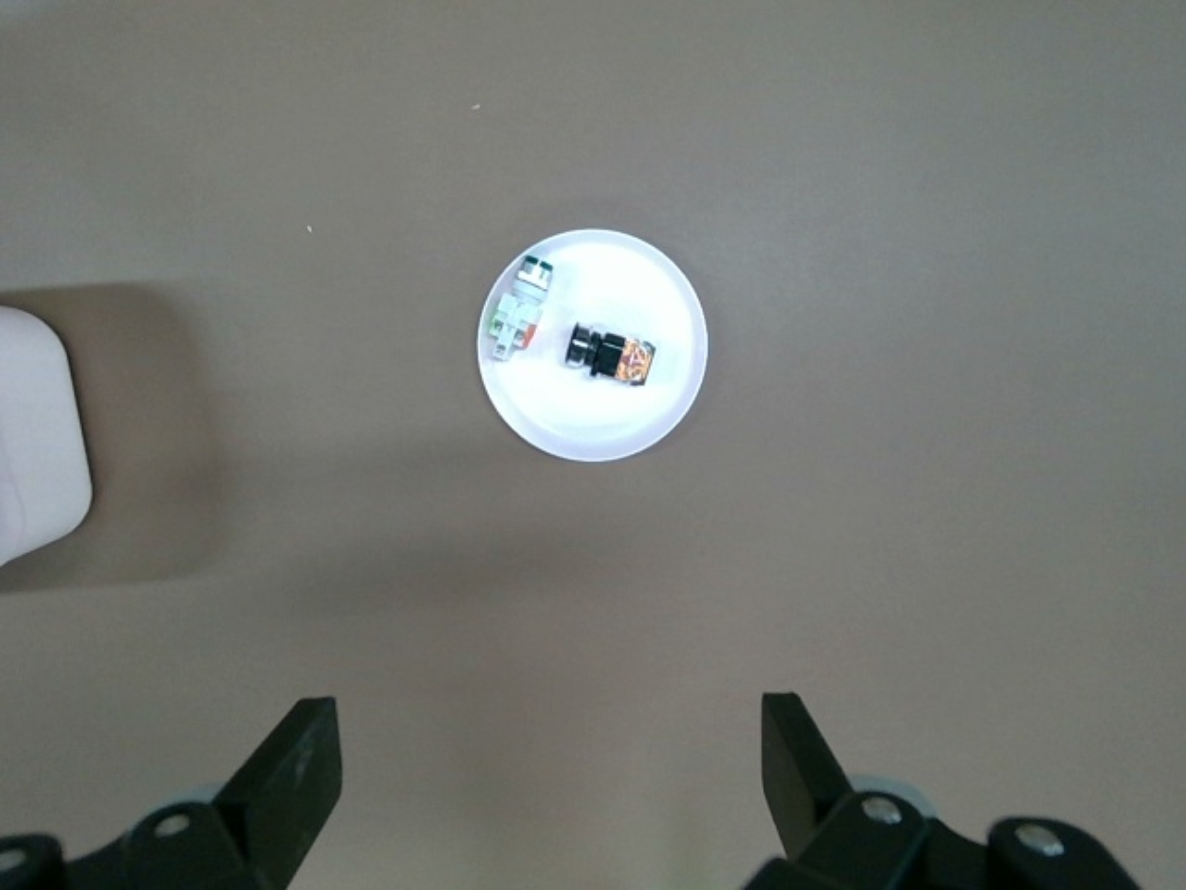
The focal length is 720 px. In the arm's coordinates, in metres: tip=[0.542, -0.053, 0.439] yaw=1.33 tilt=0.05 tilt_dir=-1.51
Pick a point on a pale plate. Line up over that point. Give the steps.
Pale plate: pixel (603, 419)
Where the gripper would land: (605, 451)
Gap right in the image ≈ -0.002 m
Gap up in the image ≈ 0.025 m
Image right, in the arm's axes = (cos(yaw), sin(yaw)) = (cos(1.33), sin(1.33)) = (0.238, 0.971)
Image up, in the arm's axes = (-sin(yaw), cos(yaw)) = (-0.971, 0.238)
Move = gap right × image right + gap up × image up = -0.002 × (0.238, 0.971) + 0.025 × (-0.971, 0.238) = (-0.025, 0.004) m
Goal = tip + move = (0.542, -0.053) + (-0.025, 0.004) = (0.517, -0.049) m
Distance to move = √((-0.025)² + 0.004²) = 0.025 m
Already lined up (within 0.02 m)? 0.025 ≥ 0.02, so no
